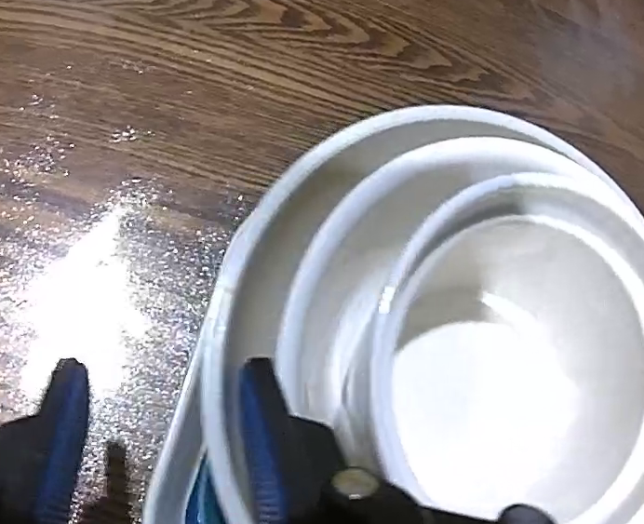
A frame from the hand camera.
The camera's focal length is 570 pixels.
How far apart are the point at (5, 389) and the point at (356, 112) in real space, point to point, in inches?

roughly 6.8 inches

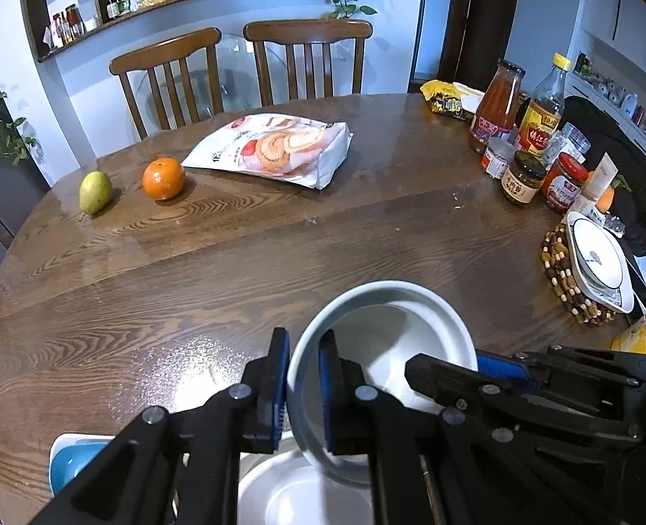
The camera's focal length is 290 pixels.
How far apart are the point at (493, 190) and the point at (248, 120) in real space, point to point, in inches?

roughly 16.2 inches

